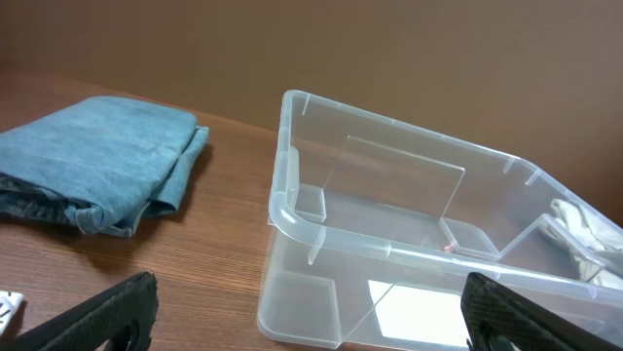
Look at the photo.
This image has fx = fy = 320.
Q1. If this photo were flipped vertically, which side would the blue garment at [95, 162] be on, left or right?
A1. left

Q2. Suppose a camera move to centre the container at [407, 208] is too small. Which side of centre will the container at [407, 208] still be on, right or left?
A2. right

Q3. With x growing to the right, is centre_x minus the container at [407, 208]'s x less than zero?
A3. yes

